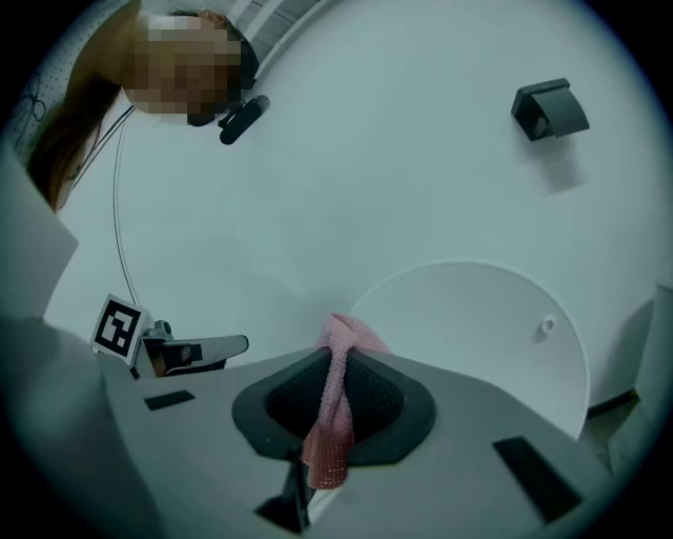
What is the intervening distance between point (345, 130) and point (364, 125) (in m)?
0.049

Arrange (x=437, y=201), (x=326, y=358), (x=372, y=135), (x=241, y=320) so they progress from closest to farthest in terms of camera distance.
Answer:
(x=326, y=358) < (x=437, y=201) < (x=372, y=135) < (x=241, y=320)

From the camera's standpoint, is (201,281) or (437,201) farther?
(201,281)

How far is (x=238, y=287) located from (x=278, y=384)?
0.442 meters

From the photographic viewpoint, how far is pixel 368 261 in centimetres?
31.4

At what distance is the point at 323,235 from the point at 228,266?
31.0cm

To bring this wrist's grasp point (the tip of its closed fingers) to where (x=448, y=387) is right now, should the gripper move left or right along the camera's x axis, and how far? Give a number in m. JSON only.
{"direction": "right", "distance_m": 0.054}

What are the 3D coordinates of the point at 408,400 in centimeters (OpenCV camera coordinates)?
(2.7, 4.8, 4.6)

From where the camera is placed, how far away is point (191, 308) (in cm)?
46.1

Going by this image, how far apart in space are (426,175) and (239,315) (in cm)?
59.4

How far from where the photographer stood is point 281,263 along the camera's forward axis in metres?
0.381

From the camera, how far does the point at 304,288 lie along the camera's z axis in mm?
363

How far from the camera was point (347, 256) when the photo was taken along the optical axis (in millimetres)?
328

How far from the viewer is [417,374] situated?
0.210ft

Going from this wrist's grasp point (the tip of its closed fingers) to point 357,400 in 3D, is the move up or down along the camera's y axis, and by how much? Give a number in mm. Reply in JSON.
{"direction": "down", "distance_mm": 29}

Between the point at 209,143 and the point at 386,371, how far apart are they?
0.880m

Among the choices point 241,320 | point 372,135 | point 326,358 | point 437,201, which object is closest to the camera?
point 326,358

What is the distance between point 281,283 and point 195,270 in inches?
14.53

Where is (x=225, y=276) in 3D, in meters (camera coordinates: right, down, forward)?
(-0.335, 0.020, 0.427)

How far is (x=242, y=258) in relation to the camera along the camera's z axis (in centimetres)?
41.1

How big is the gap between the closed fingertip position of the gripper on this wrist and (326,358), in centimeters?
1.3

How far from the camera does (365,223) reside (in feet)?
1.051

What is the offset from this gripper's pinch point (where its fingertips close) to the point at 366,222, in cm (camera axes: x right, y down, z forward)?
(7.0, -15.1, 21.3)

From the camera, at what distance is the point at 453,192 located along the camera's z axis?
0.262m

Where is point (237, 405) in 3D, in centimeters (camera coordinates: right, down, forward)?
(-3.4, 4.8, 4.0)

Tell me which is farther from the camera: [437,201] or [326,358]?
[437,201]

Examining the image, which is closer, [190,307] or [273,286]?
[273,286]
